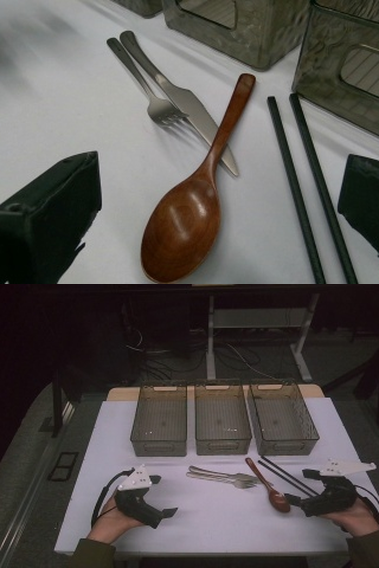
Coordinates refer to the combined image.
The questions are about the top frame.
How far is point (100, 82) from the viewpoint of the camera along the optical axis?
0.26m

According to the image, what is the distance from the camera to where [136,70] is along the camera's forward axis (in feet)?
0.86

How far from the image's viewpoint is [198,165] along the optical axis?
18.9 cm

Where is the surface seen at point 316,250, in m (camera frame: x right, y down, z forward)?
(0.071, 0.061, 0.142)

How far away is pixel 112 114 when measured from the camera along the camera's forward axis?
233mm

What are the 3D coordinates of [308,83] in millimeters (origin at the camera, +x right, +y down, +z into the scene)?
(94, -46, 202)

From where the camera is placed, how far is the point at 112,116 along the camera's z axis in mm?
232

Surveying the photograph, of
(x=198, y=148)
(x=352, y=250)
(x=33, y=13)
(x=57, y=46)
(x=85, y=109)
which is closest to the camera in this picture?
(x=352, y=250)

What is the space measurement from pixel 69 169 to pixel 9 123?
0.720ft

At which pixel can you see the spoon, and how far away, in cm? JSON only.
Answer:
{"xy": [185, 225], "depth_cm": 15.1}

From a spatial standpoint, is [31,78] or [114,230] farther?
[31,78]

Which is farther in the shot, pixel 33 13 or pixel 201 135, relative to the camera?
pixel 33 13

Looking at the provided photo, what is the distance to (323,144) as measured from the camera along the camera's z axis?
0.19 meters

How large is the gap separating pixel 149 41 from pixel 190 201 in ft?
0.70

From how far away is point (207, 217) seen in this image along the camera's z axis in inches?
6.06

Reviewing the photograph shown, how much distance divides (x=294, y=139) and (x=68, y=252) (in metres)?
0.17

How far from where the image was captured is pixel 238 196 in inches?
6.68

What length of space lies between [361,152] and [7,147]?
0.28 metres
